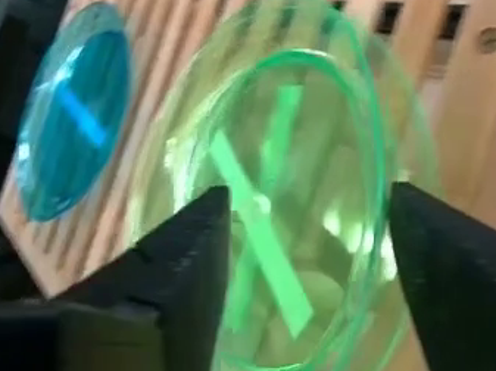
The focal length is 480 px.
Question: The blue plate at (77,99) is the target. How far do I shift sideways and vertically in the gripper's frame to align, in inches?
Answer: The gripper should go 5.9in left and 2.0in down.

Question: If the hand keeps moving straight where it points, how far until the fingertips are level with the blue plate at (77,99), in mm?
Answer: Estimated 238mm.

